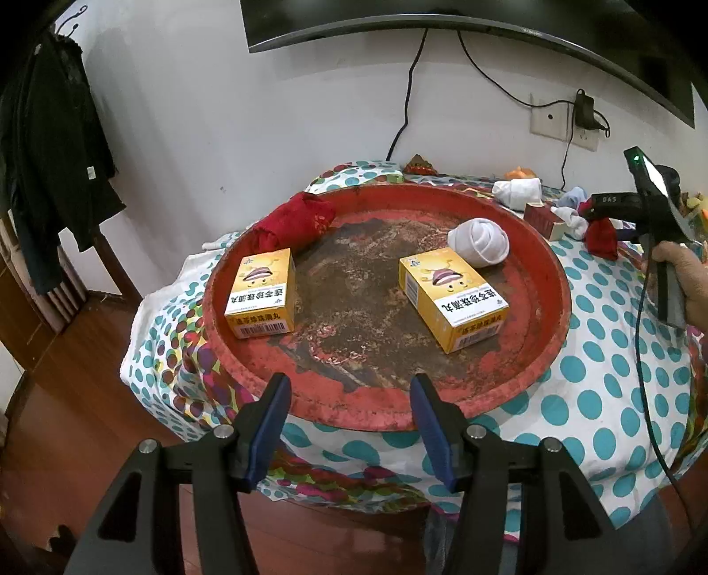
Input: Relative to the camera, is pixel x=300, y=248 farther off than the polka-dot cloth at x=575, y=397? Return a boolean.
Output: True
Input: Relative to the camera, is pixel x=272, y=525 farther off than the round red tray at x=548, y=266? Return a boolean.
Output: True
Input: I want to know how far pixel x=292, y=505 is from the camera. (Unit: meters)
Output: About 0.620 meters.
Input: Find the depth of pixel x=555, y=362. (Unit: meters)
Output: About 0.161 meters.
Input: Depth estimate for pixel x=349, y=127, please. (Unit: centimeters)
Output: About 46.8 centimeters.
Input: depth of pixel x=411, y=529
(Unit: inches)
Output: About 20.9 inches.
